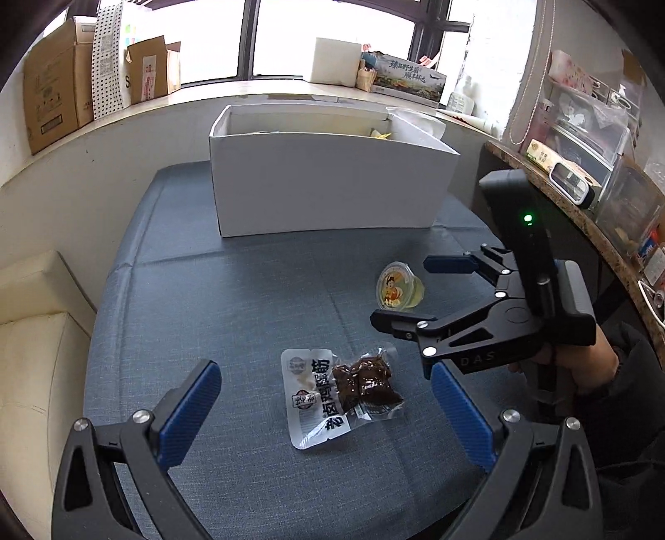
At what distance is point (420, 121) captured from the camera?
0.400 m

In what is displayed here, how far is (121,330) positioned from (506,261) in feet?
1.152

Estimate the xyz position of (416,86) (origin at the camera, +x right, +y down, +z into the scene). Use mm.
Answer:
(311, -710, 650)

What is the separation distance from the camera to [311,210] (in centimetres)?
27.8

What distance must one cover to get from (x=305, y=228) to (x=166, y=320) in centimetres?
18.4

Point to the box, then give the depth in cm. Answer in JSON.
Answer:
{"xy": [328, 191], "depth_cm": 26.3}

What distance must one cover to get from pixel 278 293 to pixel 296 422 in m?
0.118

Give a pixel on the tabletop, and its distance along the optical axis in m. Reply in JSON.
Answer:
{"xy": [216, 299], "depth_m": 0.217}

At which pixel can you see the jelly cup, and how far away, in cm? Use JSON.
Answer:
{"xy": [400, 287], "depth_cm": 22.1}

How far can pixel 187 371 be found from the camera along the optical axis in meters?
0.169

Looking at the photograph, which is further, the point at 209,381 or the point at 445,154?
the point at 445,154

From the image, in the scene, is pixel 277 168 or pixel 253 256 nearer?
pixel 277 168

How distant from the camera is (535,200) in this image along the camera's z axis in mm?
90

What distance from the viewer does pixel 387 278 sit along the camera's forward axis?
0.229 m

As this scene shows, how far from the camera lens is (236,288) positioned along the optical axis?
0.229m

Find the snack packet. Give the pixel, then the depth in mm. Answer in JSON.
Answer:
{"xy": [341, 394], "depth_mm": 168}

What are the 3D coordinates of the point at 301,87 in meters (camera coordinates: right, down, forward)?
(-0.069, -0.518, 0.505)

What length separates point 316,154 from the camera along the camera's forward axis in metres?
0.225

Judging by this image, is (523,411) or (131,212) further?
(131,212)

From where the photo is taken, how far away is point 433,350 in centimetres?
13.3

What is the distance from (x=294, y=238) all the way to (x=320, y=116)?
24.4cm
